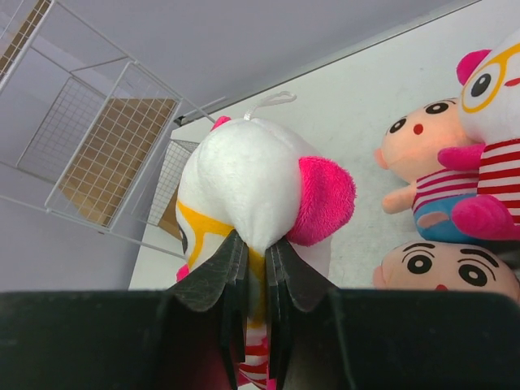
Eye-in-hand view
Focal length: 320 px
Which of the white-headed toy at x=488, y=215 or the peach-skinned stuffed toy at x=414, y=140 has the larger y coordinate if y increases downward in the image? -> the white-headed toy
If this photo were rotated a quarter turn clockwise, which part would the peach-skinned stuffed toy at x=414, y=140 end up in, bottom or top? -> bottom
